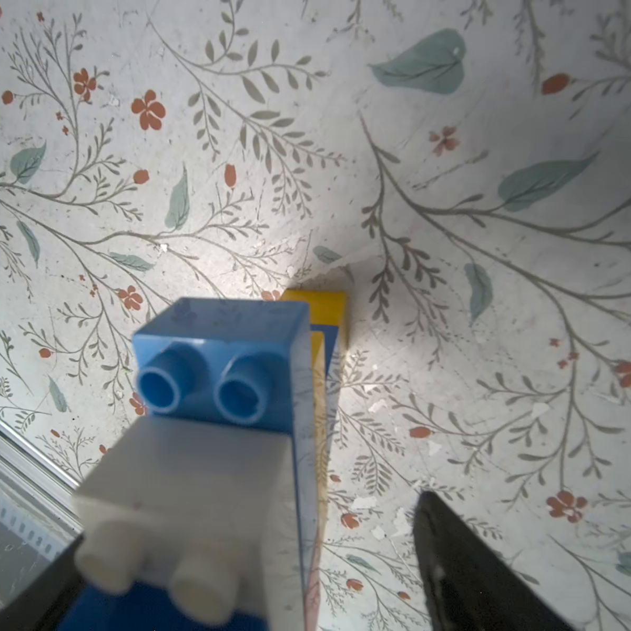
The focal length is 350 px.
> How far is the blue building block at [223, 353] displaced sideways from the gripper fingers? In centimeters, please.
Approximately 1.1 cm to the left.
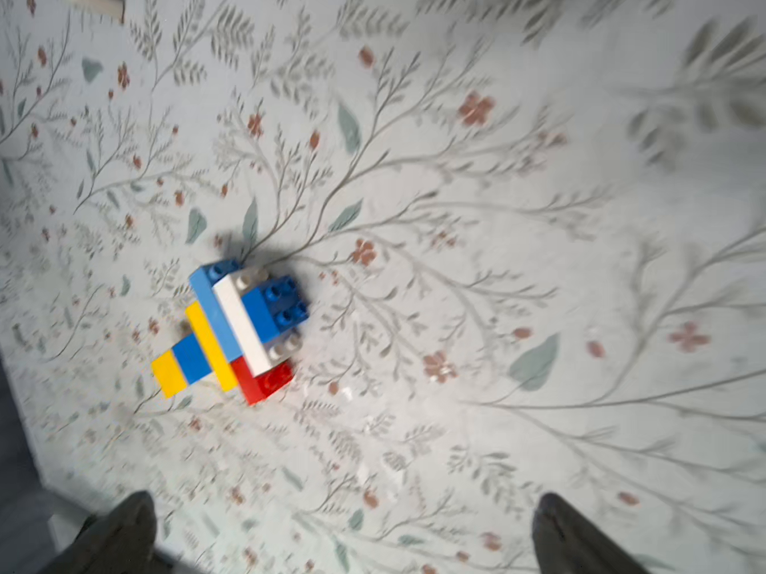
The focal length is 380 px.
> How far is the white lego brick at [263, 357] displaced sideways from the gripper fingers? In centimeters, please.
Approximately 5.6 cm to the left.
